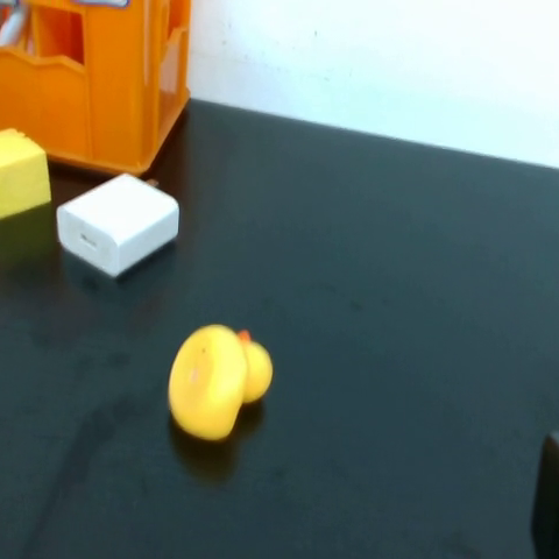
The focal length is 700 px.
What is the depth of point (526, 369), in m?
0.421
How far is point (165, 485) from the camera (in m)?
0.323
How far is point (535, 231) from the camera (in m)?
0.539
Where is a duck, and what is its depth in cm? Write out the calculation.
Position in the image: (216, 379)
Endpoints: (175, 423), (252, 336)
Apparent span = sqrt((252 - 175)**2 + (423 - 336)**2) = 116 px
Real span ~ 5.8 cm
Distance = focal length * real span / apparent span = 700 * 5.8 / 116 = 35.0 cm
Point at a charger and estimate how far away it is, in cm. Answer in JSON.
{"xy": [115, 221], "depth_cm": 41.3}
